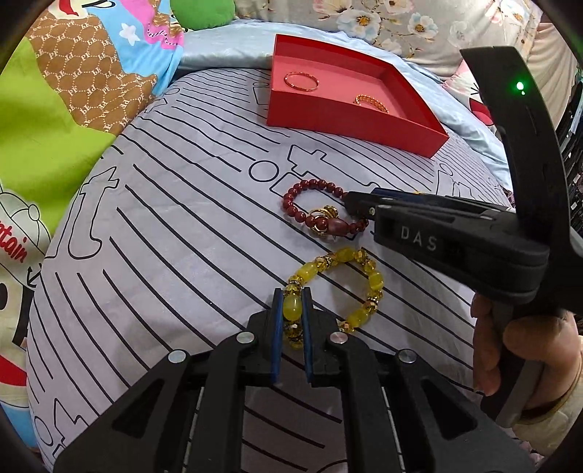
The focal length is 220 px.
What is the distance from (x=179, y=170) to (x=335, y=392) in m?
0.197

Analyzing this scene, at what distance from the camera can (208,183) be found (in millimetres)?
165

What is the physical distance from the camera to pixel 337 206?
176 millimetres

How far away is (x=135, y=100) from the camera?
21.7 centimetres

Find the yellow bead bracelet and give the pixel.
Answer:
[336,287]

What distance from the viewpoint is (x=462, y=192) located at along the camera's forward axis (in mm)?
242

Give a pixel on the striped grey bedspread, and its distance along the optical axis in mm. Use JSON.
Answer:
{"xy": [164, 233], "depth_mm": 135}

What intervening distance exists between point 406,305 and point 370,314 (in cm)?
3.3

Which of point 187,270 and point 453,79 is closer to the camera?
point 187,270

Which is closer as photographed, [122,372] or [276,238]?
[122,372]

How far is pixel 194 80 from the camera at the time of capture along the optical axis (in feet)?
0.925

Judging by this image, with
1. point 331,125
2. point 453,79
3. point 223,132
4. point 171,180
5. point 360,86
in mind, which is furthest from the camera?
point 453,79

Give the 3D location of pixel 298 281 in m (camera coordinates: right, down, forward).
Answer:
(0.004, 0.027, 0.132)

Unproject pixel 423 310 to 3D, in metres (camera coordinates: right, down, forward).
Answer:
(0.097, 0.055, 0.139)

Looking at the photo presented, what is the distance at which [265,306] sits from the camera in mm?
124

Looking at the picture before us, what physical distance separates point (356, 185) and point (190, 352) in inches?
7.27

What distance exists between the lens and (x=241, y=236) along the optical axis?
0.146 metres

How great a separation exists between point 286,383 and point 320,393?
0.021m

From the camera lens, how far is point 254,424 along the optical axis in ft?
0.280
